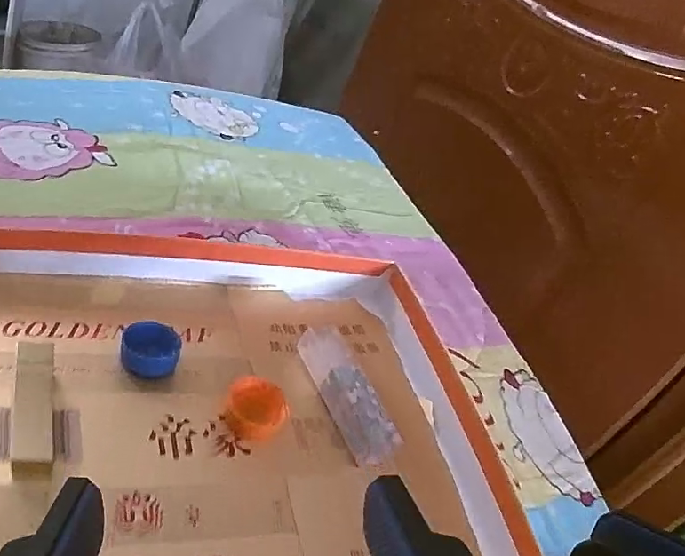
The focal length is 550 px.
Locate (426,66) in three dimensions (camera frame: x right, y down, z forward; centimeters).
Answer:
(15.8, -37.1, 90.3)

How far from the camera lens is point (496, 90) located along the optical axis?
0.774 metres

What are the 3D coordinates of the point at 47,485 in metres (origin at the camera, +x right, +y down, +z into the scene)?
(-0.118, 0.084, 0.186)

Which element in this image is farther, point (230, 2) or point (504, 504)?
point (230, 2)

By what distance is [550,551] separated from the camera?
0.282 metres

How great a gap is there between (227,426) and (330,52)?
1482 mm

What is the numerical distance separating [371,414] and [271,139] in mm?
350

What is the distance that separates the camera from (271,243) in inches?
15.40

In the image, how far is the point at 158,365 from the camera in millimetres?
248

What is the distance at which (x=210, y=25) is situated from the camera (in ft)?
4.448

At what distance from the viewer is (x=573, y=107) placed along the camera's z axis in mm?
659

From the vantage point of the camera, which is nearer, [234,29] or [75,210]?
[75,210]

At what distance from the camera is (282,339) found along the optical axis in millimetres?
314

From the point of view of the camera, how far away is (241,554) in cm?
20.6

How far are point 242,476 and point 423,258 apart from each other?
0.936 ft

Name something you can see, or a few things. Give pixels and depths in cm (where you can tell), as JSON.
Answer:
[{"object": "orange cap", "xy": [257, 403], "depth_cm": 25.6}, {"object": "gold box", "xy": [34, 417], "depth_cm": 18.8}, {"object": "clear packet", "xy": [349, 399]}, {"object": "brown door", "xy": [641, 80], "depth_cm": 56.7}, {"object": "blue cap", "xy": [151, 347], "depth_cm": 25.8}]

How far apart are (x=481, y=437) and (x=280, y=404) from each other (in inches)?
4.52

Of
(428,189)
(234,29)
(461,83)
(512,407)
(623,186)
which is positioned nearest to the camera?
(512,407)
